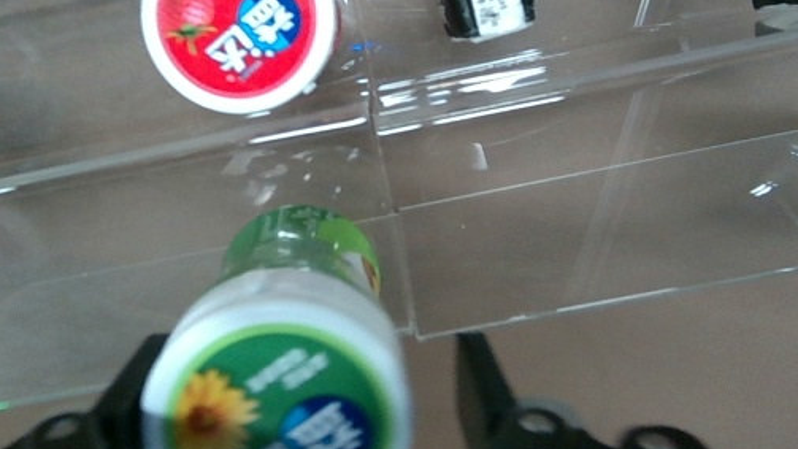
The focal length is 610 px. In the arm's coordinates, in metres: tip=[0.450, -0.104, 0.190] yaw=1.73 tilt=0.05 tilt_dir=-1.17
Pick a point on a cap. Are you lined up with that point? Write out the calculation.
Cap: pixel (306, 386)
Spot straight below the gripper: (322, 350)
Offset right in the picture ≈ 0.000 m
Offset up in the picture ≈ 0.009 m (measured parallel to the ground, though from here the point appears below the landing spot)
Picture right, in the arm's axes = (cos(yaw), sin(yaw)) = (cos(1.73), sin(1.73)) = (-0.159, 0.987)
Picture up, in the arm's axes = (-sin(yaw), cos(yaw)) = (-0.987, -0.159)
Move = offset right · picture right + offset up · picture up = 0.000 · (-0.159, 0.987) + 0.009 · (-0.987, -0.159) = (-0.009, -0.001) m
Goal = tip + move = (0.450, -0.104) + (-0.009, -0.001) = (0.441, -0.105) m
Distance to move = √((-0.009)² + (-0.001)²) = 0.009 m
Lined up (within 0.02 m)? 0.009 < 0.02, so yes
